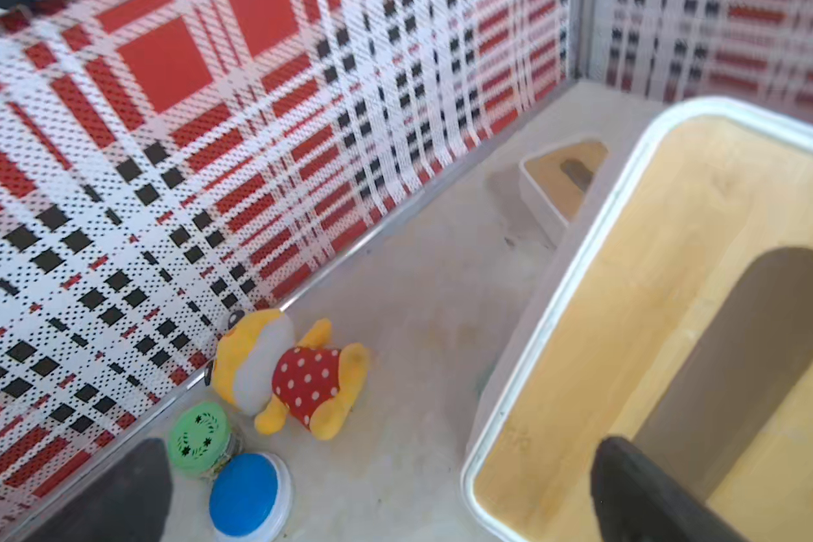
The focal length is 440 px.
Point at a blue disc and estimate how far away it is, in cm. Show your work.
Position in the image: (248, 494)
Edge pixels: (209, 503), (290, 503)
Apparent span = 290 − 209 = 81 px
True span ≈ 8.4 cm
Depth = focal length × true span ÷ apparent span = 440 × 8.4 ÷ 81 = 45.6 cm
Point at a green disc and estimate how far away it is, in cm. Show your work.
Position in the image: (198, 441)
Edge pixels: (179, 418), (226, 464)
Apparent span = √((226 − 179)² + (464 − 418)²) = 66 px
True span ≈ 7.5 cm
Depth = focal length × true span ÷ apparent span = 440 × 7.5 ÷ 66 = 50.0 cm
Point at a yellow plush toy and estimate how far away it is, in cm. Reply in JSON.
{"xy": [289, 369], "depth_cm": 49.6}
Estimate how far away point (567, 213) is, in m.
0.55
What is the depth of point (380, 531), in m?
0.43
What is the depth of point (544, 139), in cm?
74.5
